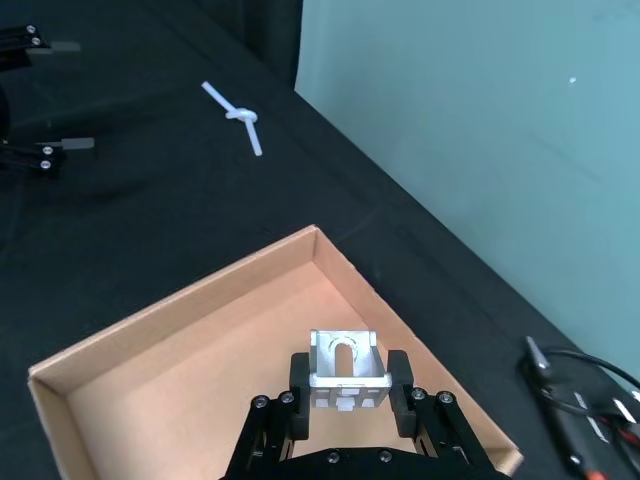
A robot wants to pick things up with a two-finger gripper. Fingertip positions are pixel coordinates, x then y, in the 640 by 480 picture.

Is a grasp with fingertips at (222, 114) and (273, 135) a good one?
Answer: No

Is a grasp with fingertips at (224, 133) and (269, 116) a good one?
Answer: Yes

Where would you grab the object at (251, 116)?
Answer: [[220, 133], [267, 113]]

